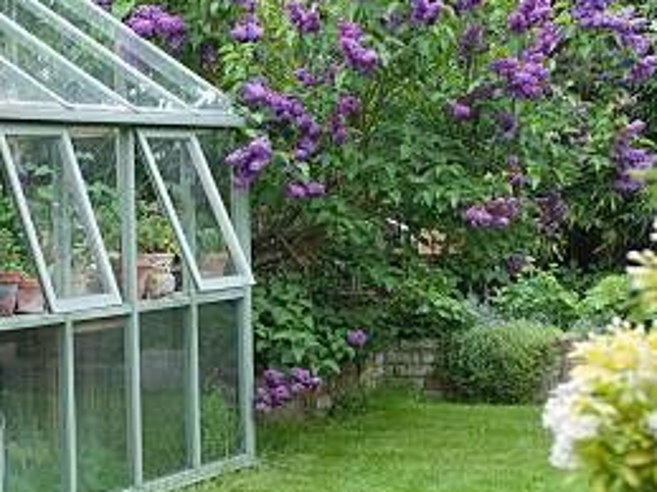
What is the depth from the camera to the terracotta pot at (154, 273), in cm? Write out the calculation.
Edge pixels: (156, 252), (156, 298)
Real size parallel to the image plane ≈ 23.8 cm
Size in the image = 298 - 252 = 46 px
Focal length ≈ 1860 px
Depth = focal length * real size / size in the image = 1860 * 23.8 / 46 = 962.3 cm
